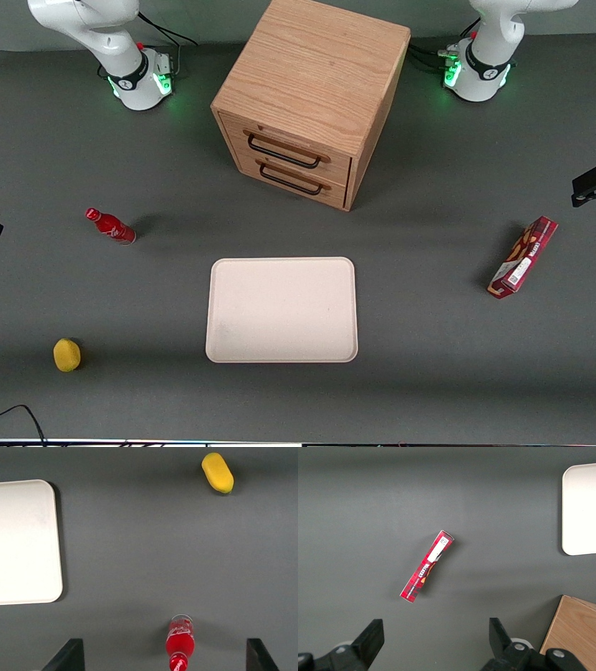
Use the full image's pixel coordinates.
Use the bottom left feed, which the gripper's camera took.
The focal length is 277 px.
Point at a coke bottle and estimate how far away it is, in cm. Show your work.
Pixel: (179, 643)
Edge pixels: (165, 644), (194, 644)
Size in the image = 194 - 165 = 29 px
Real size ≈ 5.1 cm
Distance from the camera = focal length × real size / size in the image = 277 × 5.1 / 29 = 48.7 cm
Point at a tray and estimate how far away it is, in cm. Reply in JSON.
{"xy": [1, 543], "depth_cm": 60.6}
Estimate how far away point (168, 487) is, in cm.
58.8
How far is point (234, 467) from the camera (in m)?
0.582
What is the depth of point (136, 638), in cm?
60.8
